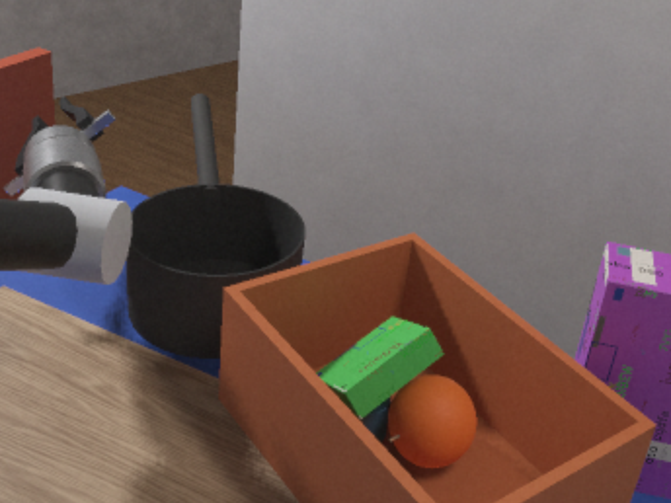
Prompt: Find the distance between point (541, 41) and the pot @ (203, 244). Give it in centimeters. Answer in JSON.
Response: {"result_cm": 44.9}

Prompt: Estimate, in the real 3D scene, the distance from point (482, 69) to point (418, 47). Give it in centimeters. Answer in JSON.
Response: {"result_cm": 8.9}

Prompt: Are the camera and point (482, 69) separated by more than 60 cm? Answer in JSON.
Response: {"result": true}

Prompt: What depth does the camera see point (541, 41) at in centimeters? Answer in JSON.
Response: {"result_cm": 103.6}

Prompt: Which is the more distant of point (381, 69) and point (209, 254)? Answer in JSON.
Response: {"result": "point (381, 69)"}

